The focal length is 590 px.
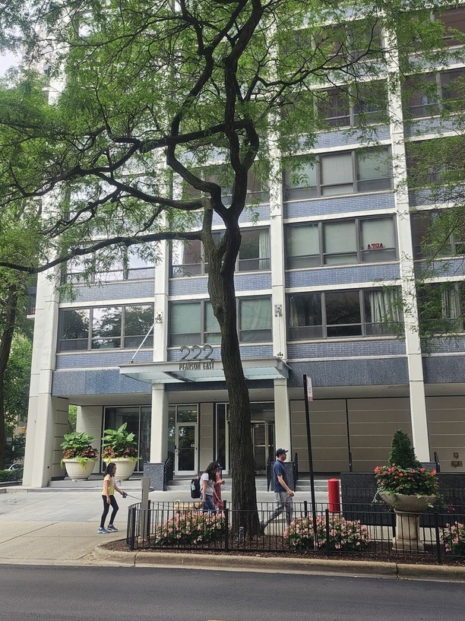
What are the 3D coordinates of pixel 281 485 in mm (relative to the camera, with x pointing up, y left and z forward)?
(-3747, -1051, 12642)

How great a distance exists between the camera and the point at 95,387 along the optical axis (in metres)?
25.2

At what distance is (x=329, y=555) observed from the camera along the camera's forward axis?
9.91 metres

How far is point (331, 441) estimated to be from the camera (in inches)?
1080

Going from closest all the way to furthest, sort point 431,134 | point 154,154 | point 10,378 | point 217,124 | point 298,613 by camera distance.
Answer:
1. point 298,613
2. point 217,124
3. point 154,154
4. point 431,134
5. point 10,378

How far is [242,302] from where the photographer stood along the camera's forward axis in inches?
967

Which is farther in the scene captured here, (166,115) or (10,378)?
(10,378)

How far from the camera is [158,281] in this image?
25144mm

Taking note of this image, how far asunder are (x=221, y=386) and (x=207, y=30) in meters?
14.8

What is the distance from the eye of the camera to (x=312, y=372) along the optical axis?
23029 millimetres

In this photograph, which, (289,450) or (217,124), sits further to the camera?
(289,450)

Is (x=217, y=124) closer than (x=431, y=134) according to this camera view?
Yes

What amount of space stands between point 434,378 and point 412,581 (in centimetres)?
1420

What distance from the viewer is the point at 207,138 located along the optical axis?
13772mm

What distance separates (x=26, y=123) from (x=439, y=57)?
27.4 feet

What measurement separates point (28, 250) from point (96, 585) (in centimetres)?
807

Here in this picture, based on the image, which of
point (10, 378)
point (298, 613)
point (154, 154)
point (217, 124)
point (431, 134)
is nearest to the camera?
point (298, 613)

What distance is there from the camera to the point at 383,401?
27134mm

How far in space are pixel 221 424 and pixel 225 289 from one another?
16185mm

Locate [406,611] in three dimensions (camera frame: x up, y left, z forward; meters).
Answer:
(-3.58, -2.07, 7.01)

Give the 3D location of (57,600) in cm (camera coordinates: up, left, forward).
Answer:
(-377, 228, 767)

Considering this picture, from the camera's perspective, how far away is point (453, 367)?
21.8 meters

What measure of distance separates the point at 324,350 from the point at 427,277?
8751 mm
